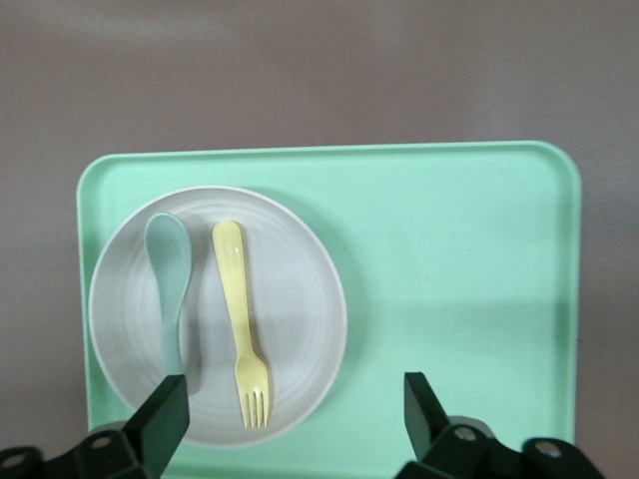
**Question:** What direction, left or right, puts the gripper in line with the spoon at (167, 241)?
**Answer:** Hmm, left.

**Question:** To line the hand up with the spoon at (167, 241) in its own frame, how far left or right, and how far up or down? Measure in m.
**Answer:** The gripper should go 0.104 m to the left and 0.044 m up.

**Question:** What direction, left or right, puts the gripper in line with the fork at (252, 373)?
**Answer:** Hmm, left.

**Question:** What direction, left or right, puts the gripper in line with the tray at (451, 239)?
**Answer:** Hmm, right.

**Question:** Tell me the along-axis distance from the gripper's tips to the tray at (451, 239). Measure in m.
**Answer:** Close to 0.129 m.

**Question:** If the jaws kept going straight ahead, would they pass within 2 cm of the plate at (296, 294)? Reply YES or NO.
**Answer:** YES.

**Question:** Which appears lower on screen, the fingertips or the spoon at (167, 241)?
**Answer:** In the camera image, the fingertips appear lower than the spoon at (167, 241).

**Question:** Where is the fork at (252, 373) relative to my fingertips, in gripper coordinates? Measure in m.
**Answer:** The fingertips will meet the fork at (252, 373) after a gripper-frame move of 0.042 m to the left, 0.058 m down and 0.129 m forward.

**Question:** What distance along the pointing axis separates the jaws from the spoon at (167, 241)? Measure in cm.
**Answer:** Looks like 13.3 cm.

